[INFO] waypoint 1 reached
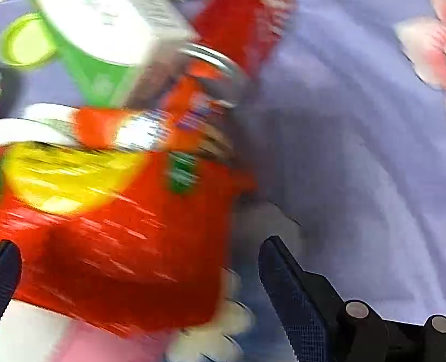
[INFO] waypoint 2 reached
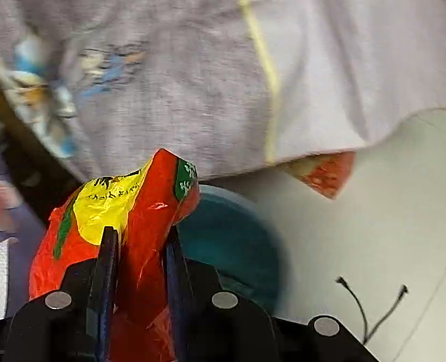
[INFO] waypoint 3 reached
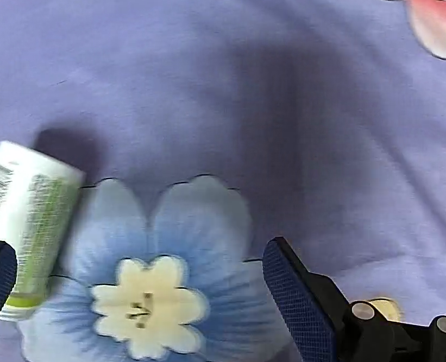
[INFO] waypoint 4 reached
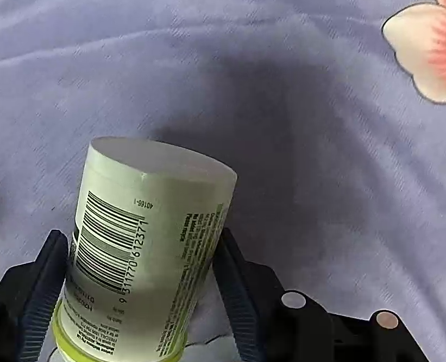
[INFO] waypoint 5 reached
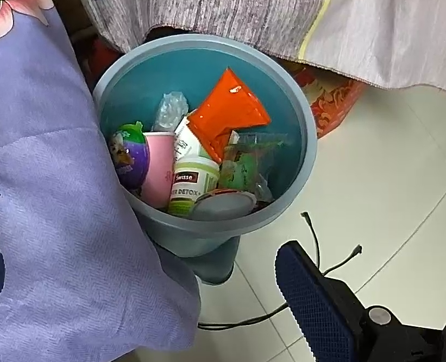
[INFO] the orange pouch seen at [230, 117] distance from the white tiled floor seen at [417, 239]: 720 mm.
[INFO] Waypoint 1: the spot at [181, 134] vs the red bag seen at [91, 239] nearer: The red bag seen at [91, 239].
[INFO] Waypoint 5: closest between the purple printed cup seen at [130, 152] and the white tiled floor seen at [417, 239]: The purple printed cup.
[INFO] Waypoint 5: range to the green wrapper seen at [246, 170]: 359 mm.
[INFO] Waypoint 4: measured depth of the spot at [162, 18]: 179 mm.
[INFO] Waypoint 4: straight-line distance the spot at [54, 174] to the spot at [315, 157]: 137 mm.
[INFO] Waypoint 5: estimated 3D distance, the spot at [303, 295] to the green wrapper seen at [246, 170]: 265 mm.
